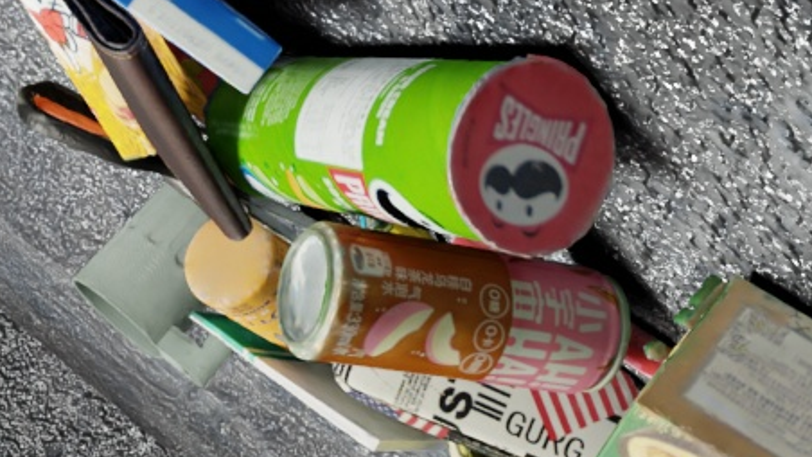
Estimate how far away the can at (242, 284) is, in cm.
100.7
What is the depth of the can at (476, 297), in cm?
70.5
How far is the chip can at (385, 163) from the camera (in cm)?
68.6
